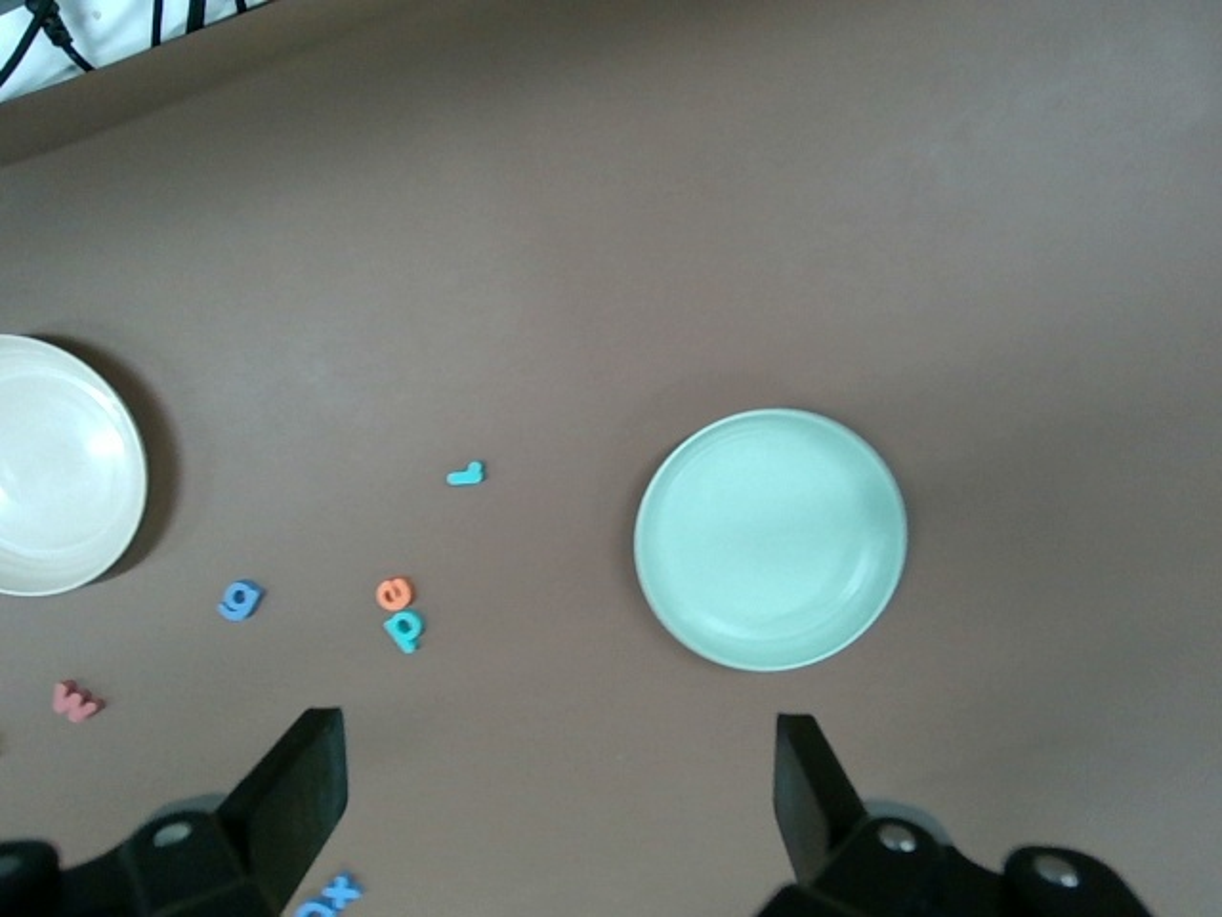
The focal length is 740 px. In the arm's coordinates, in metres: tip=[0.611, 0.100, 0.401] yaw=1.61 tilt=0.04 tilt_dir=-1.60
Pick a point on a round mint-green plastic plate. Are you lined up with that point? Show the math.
Round mint-green plastic plate: at (770, 520)
Where the gripper would land: (619, 479)
Error right in the picture: about 0.114 m
Error up in the picture: about -0.032 m
Picture right, in the arm's axes = (cos(yaw), sin(yaw)) = (cos(1.61), sin(1.61)) = (-0.039, 0.999)
Picture up, in the arm's axes = (-sin(yaw), cos(yaw)) = (-0.999, -0.039)
Move = error right * picture right + error up * picture up = 0.114 * (-0.039, 0.999) + (-0.032) * (-0.999, -0.039) = (0.028, 0.115) m
New position = tip + move = (0.611, 0.100) + (0.028, 0.115) = (0.639, 0.215) m
Length of the move = sqrt(0.028^2 + 0.115^2) = 0.118 m
Lined up (within 0.02 m)? 0.118 >= 0.02, so no
